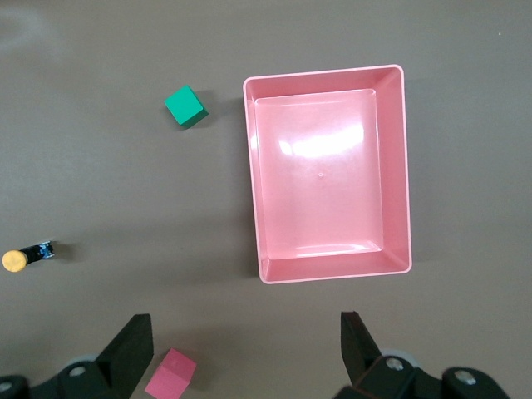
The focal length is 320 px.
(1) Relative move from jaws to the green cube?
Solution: 12.5 centimetres to the left, 17.7 centimetres up and 39.3 centimetres forward in the hand's frame.
